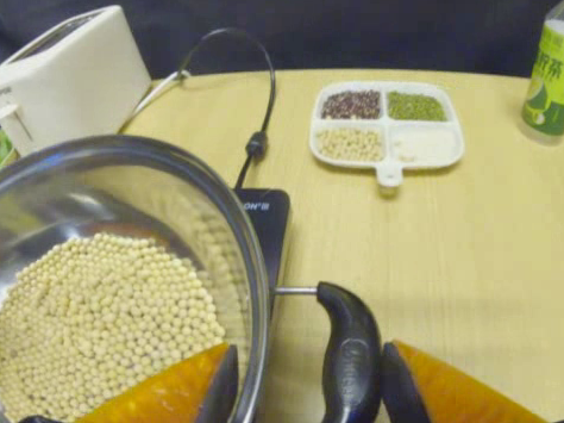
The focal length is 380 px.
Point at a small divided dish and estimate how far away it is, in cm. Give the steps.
Position in the image: (417, 144)
Opposite edges: (309, 134), (462, 134)
Span in pixels = 462 − 309 = 153 px
Real span ≈ 16.3 cm
Distance = focal length × real span / span in pixels = 380 × 16.3 / 153 = 40.5 cm
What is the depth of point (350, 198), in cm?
35.0
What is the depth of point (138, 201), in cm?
23.8
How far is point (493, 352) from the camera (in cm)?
23.2
